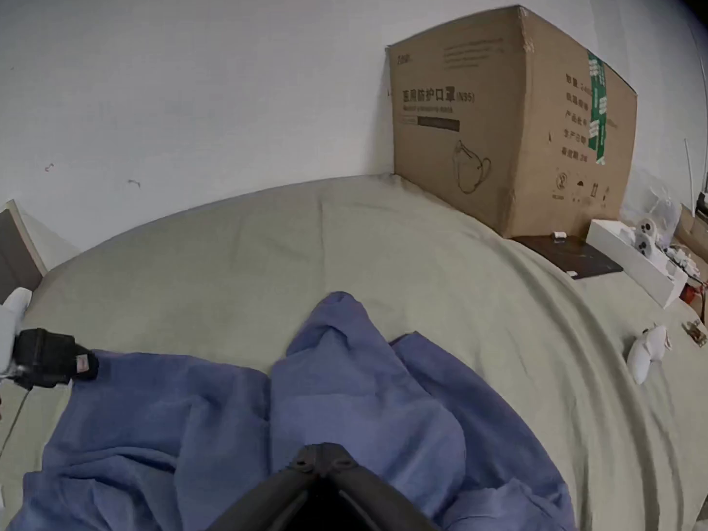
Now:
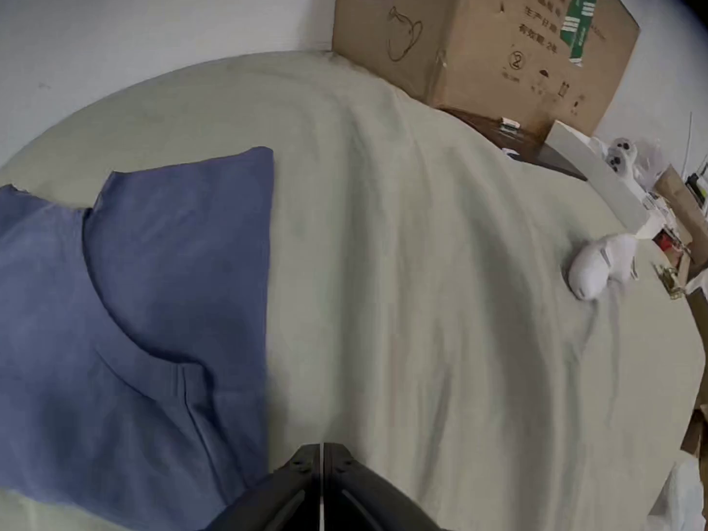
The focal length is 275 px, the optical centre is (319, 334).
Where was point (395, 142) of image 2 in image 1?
[507, 291]
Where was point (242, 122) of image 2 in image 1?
[391, 273]
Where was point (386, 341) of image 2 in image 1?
[550, 444]
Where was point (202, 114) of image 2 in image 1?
[344, 257]
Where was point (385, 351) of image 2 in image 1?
[551, 450]
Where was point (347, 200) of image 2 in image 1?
[504, 354]
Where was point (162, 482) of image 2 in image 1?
out of view
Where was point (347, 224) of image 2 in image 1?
[511, 373]
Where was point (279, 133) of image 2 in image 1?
[430, 289]
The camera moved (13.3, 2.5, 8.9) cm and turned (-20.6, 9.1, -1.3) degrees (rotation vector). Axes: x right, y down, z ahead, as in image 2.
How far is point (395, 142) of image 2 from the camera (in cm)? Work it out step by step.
Same point in image 1: (507, 291)
Lens distortion: too large to triangulate
Estimated depth ≈ 22.8 cm
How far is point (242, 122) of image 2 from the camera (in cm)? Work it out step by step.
Same point in image 1: (391, 273)
Lens distortion: too large to triangulate
Estimated depth ≈ 23.9 cm
